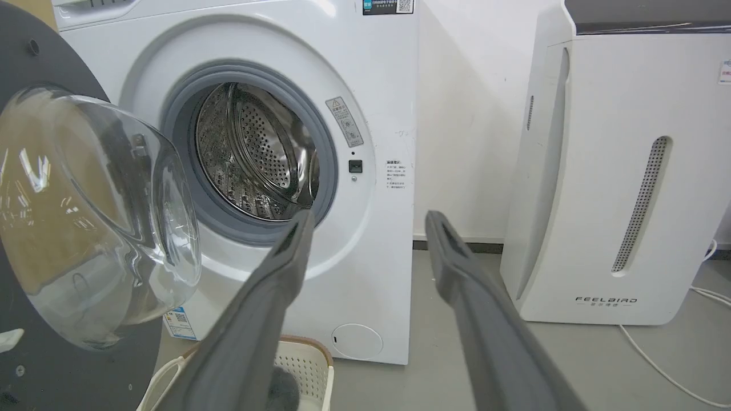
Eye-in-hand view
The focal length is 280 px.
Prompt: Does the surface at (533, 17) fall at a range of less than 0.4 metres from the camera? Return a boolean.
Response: false

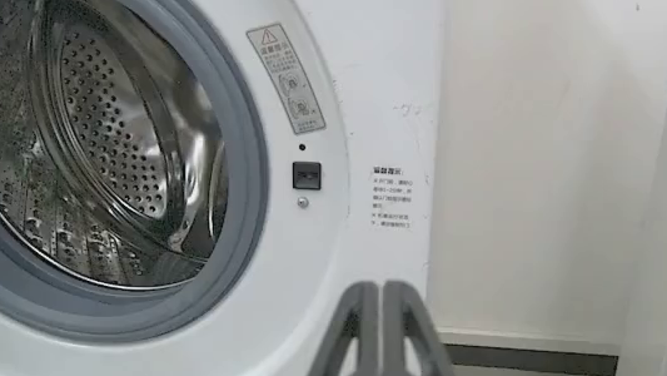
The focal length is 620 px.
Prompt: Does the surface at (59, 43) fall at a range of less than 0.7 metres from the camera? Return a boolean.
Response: false

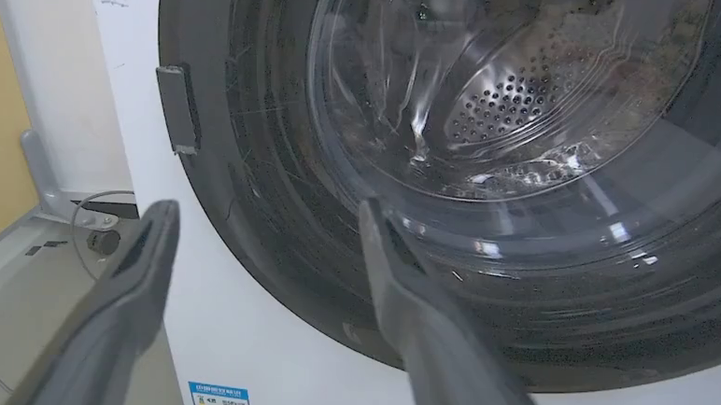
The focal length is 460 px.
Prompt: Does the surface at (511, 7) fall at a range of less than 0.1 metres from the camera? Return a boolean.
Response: false

